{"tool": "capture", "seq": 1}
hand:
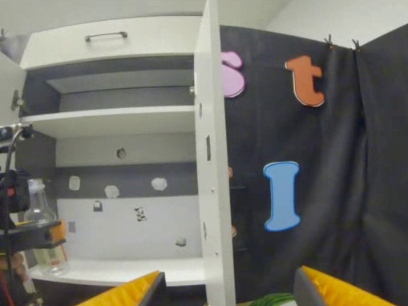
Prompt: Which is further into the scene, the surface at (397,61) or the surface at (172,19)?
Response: surface at (397,61)

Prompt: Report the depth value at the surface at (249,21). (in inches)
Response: 95.8

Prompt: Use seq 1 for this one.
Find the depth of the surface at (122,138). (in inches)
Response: 31.7

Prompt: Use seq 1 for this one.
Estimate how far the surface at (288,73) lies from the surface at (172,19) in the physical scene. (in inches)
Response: 24.1

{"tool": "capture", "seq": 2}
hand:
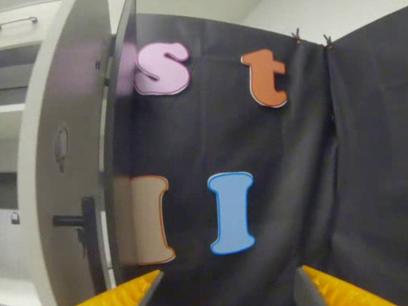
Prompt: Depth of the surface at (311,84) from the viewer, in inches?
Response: 38.8

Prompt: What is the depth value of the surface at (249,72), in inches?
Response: 36.0

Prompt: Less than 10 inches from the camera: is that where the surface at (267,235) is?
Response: No

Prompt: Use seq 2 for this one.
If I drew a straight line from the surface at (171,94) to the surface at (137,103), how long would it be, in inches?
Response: 4.6

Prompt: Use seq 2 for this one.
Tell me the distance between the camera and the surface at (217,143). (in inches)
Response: 32.8

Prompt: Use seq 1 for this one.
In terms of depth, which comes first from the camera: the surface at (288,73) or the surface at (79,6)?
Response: surface at (288,73)

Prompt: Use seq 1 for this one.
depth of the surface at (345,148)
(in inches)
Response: 39.3

